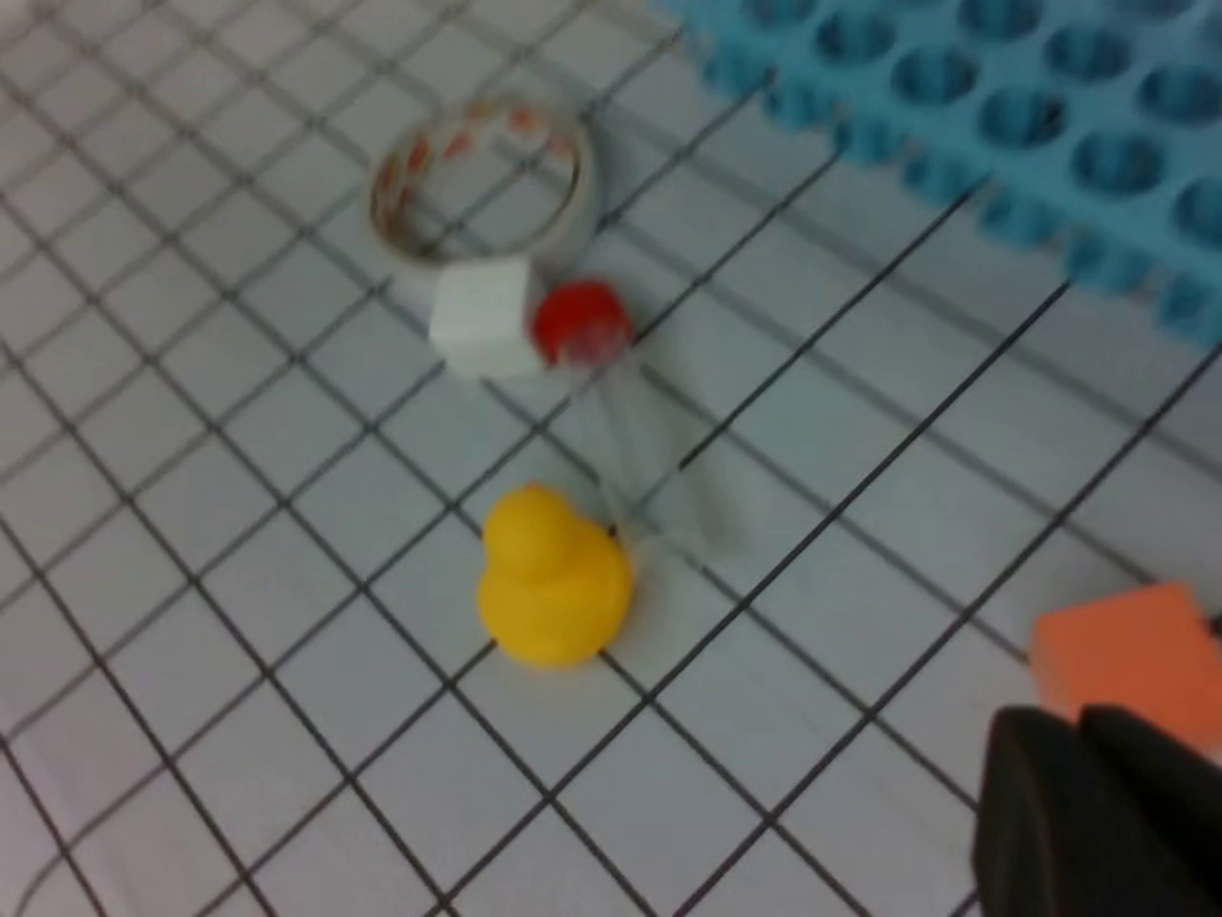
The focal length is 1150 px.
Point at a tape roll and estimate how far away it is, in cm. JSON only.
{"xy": [464, 157], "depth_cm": 48.4}
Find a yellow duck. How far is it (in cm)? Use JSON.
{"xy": [554, 600], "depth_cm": 33.4}
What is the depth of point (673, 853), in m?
0.32
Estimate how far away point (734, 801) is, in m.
0.32
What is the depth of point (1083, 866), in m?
0.08
